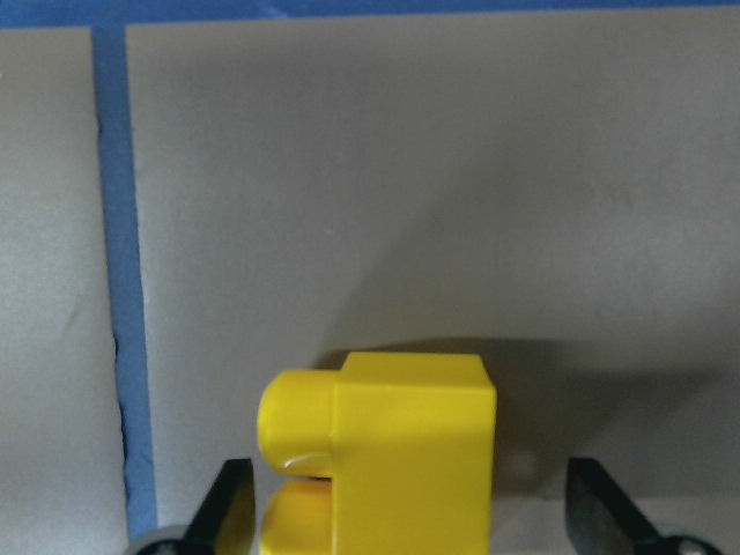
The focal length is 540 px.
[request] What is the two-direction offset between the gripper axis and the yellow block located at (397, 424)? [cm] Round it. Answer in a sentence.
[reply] To aim the arm at the yellow block located at (397, 424), jog it 1 centimetre left and 3 centimetres up.
